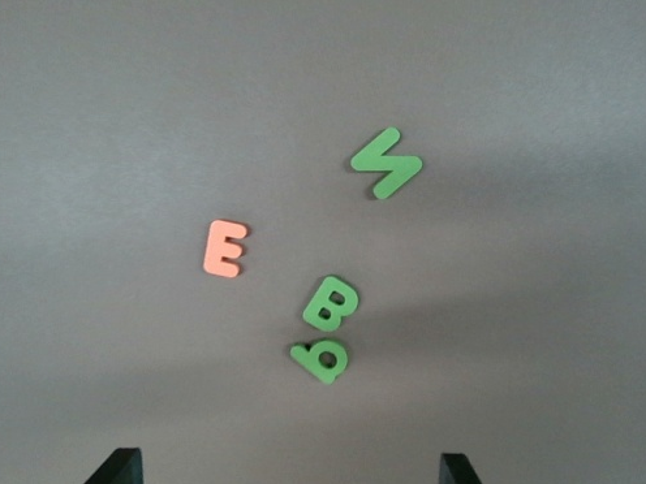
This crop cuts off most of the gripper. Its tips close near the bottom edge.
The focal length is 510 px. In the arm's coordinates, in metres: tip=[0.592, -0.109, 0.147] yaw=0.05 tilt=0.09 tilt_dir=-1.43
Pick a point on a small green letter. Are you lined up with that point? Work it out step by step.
Small green letter: pixel (323, 358)
Where the gripper would land: (304, 348)
Offset right in the image ≈ 0.012 m
Offset up in the image ≈ -0.009 m
Image right, in the arm's axes = (cos(yaw), sin(yaw)) = (cos(0.05), sin(0.05)) = (0.999, 0.050)
Image up, in the arm's axes = (-sin(yaw), cos(yaw)) = (-0.050, 0.999)
Move = offset right · image right + offset up · image up = 0.012 · (0.999, 0.050) + (-0.009) · (-0.050, 0.999) = (0.012, -0.008) m
Target = tip + move = (0.592, -0.109) + (0.012, -0.008) = (0.604, -0.117) m
Distance to move = √(0.012² + (-0.008)²) = 0.014 m
Lined up (within 0.02 m)? 0.014 < 0.02, so yes
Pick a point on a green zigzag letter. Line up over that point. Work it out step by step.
Green zigzag letter: pixel (373, 160)
Where the gripper would land: (304, 348)
Offset right in the image ≈ 0.042 m
Offset up in the image ≈ 0.109 m
Image right, in the arm's axes = (cos(yaw), sin(yaw)) = (cos(0.05), sin(0.05)) = (0.999, 0.050)
Image up, in the arm's axes = (-sin(yaw), cos(yaw)) = (-0.050, 0.999)
Move = offset right · image right + offset up · image up = 0.042 · (0.999, 0.050) + 0.109 · (-0.050, 0.999) = (0.037, 0.111) m
Target = tip + move = (0.592, -0.109) + (0.037, 0.111) = (0.629, 0.002) m
Distance to move = √(0.037² + 0.111²) = 0.117 m
Lined up already (within 0.02 m)? 0.117 ≥ 0.02, so no
